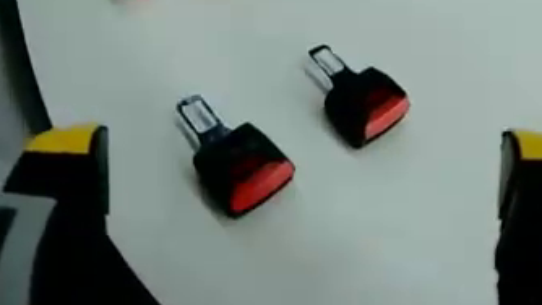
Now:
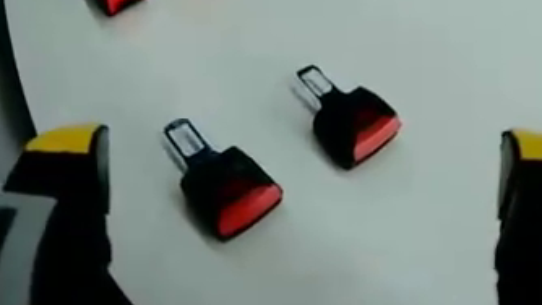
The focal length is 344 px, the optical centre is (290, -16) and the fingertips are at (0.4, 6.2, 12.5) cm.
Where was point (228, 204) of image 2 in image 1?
[241, 181]
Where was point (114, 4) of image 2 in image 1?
out of view
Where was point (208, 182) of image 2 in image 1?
[220, 160]
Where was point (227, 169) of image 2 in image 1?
[240, 146]
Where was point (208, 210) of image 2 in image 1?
[220, 187]
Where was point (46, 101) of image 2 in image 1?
[55, 79]
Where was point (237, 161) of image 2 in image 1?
[250, 138]
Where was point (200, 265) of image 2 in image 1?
[210, 243]
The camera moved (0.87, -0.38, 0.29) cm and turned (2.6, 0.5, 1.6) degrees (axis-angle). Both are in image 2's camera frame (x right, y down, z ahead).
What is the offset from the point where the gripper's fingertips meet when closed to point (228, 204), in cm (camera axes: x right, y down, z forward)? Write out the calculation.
Match in image 1: (241, 181)
Lens distortion: too large to triangulate
Depth by eye ≈ 16.4 cm
Right of the camera ≈ -3.5 cm
Down from the camera ≈ 12.5 cm
From the fingertips = (right, down, depth) − fingertips = (-3.5, 12.5, 16.4) − (0.4, 6.2, 12.5) = (-3.9, 6.3, 3.9) cm
Between the fingers? no
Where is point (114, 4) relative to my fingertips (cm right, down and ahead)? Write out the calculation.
Match in image 1: out of view, so can't triangulate
Depth by eye ≈ 29.6 cm
Right of the camera ≈ -16.7 cm
Down from the camera ≈ 1.9 cm
From the fingertips = (right, down, depth) − fingertips = (-16.7, 1.9, 29.6) − (0.4, 6.2, 12.5) = (-17.1, -4.3, 17.1) cm
Between the fingers? no
